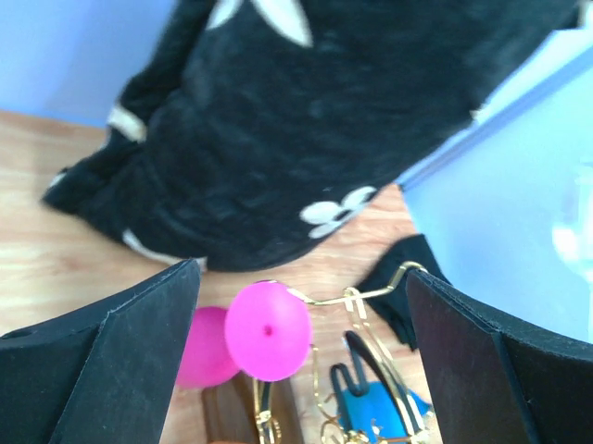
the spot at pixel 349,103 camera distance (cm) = 30.9
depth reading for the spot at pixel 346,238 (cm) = 81.4
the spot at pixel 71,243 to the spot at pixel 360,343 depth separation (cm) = 14.5
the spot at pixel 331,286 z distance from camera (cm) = 71.9
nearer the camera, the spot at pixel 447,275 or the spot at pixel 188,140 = spot at pixel 188,140
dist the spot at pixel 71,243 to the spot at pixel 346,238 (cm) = 52.8
